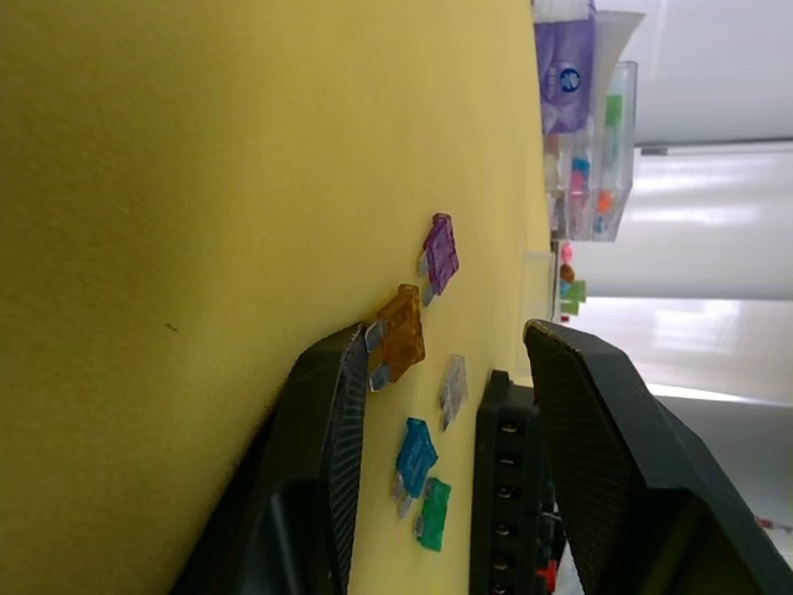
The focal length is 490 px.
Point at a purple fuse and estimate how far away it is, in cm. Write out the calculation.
Location: (439, 263)
Opposite edges: (438, 213), (438, 294)
Apparent size = 294 - 213 = 81 px
Actual size ≈ 2.2 cm
Depth = focal length * actual size / apparent size = 490 * 2.2 / 81 = 13.3 cm
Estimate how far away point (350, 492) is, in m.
0.074
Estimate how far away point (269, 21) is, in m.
0.068
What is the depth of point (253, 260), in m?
0.068
